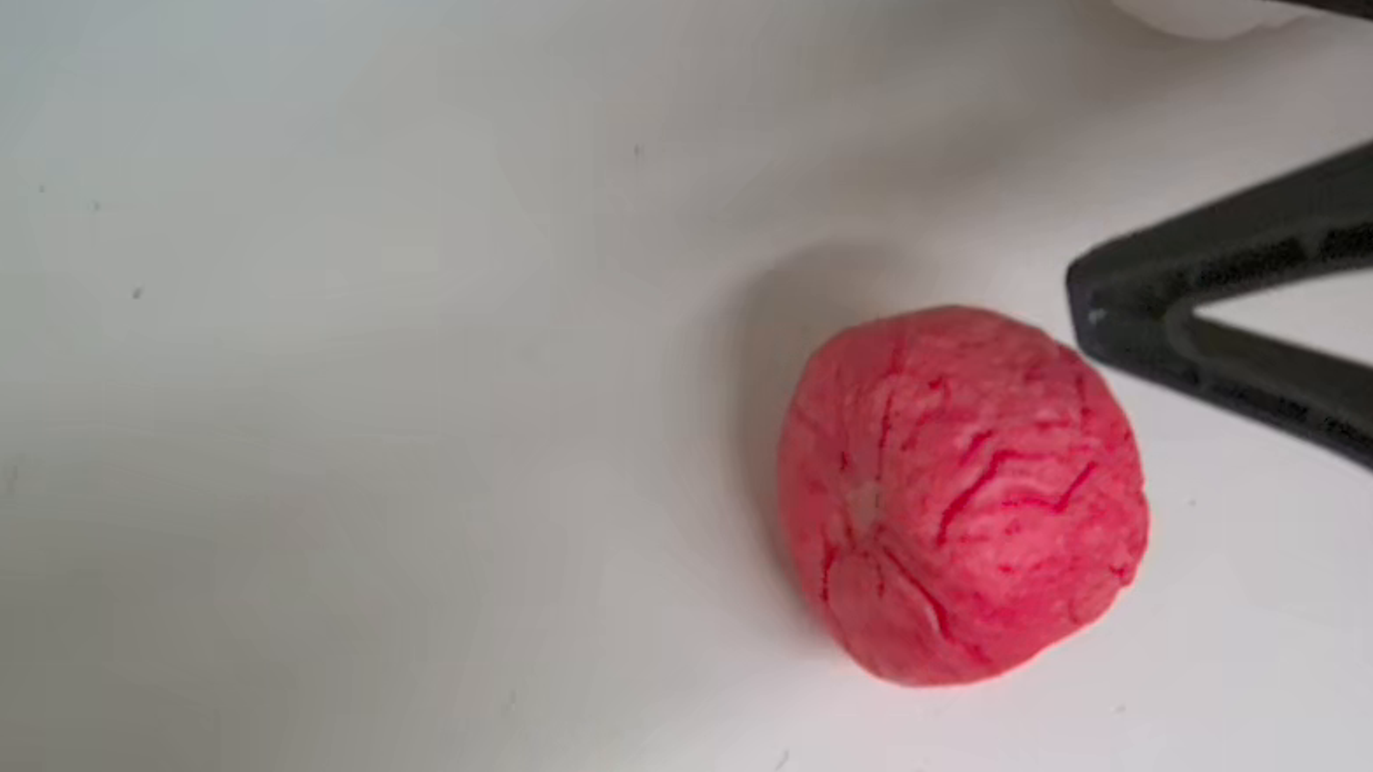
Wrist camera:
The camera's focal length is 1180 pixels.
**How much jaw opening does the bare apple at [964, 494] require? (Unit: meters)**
Approximately 0.074 meters.

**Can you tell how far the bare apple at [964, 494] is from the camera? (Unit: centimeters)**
Approximately 22.2 centimeters.

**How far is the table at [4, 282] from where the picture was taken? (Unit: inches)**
Approximately 8.8 inches.

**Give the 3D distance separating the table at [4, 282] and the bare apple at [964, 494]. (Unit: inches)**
Approximately 7.3 inches.

